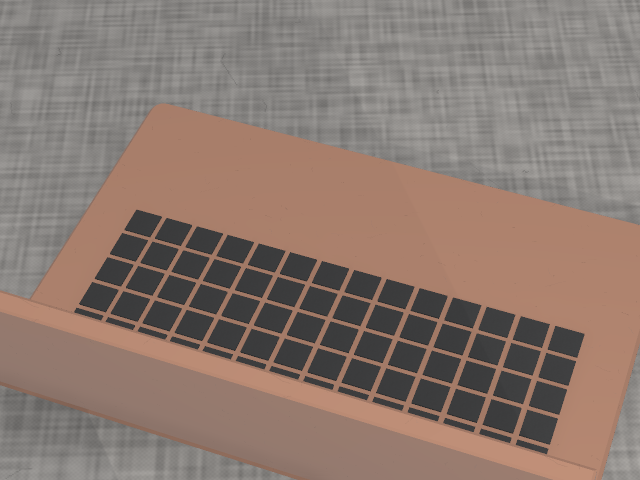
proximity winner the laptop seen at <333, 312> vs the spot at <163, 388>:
The spot at <163, 388>.
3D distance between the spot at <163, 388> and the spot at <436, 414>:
186 mm.
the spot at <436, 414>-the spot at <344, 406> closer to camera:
The spot at <344, 406>.
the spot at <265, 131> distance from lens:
863 mm.
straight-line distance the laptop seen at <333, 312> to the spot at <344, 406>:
256 mm.
